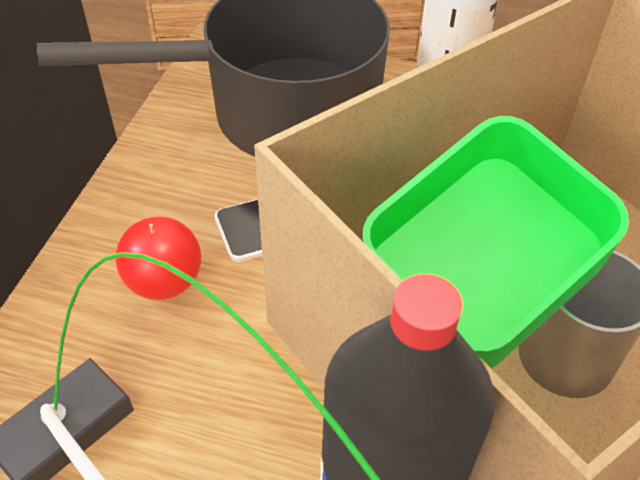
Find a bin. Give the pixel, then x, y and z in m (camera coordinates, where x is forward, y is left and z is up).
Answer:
(501, 231), at (0.601, -0.147, 0.007)

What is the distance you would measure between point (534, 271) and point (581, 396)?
0.132 meters

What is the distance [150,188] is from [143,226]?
0.138 meters

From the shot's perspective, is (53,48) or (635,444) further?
(53,48)

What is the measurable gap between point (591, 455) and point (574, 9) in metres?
0.383

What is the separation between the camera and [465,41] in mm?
786

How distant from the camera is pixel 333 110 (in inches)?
21.46

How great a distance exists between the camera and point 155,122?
0.865 m

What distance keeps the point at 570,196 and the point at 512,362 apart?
0.163 meters

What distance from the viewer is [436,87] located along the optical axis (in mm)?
602

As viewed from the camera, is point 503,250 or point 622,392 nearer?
point 503,250

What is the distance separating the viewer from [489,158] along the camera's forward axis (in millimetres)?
629

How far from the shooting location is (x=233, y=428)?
0.618 m

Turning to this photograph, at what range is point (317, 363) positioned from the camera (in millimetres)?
624

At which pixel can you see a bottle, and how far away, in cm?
[408, 392], 33.9 cm

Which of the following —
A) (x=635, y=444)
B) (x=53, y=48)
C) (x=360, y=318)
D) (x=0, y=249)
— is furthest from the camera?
(x=0, y=249)

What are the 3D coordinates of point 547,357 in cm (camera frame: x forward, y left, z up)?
(61.5, -18.9, -9.7)

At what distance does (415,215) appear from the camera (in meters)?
0.613

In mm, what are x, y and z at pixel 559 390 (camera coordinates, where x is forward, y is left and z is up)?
(634, -205, -129)
